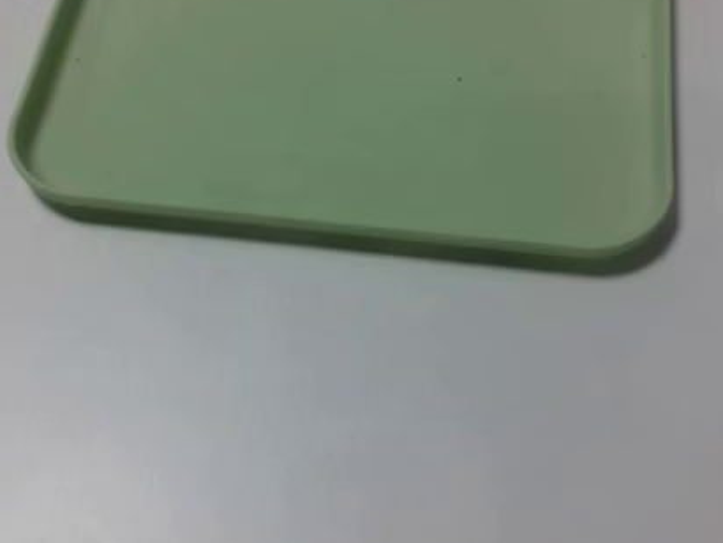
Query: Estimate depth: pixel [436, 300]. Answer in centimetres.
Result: 40.4 cm
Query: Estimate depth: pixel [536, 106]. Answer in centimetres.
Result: 45.0 cm
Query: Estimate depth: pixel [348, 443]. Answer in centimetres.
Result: 37.5 cm
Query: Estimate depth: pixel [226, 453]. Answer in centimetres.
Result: 37.4 cm
